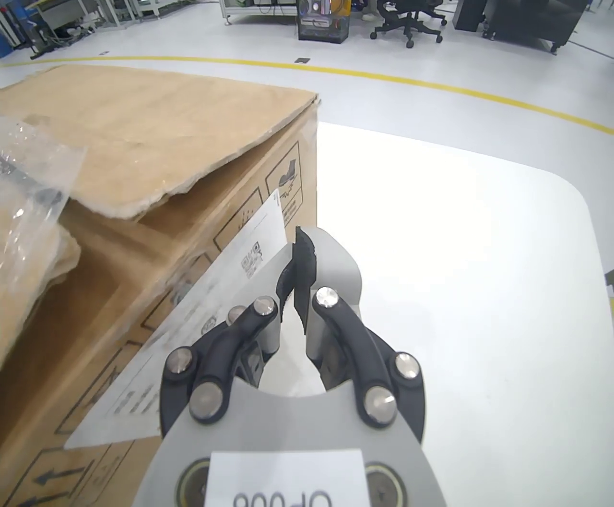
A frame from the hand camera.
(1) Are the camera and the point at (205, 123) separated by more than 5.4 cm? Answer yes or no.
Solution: yes
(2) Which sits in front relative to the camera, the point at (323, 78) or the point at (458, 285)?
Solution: Going with the point at (458, 285).
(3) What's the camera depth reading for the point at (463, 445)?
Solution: It's about 16.2 cm away.
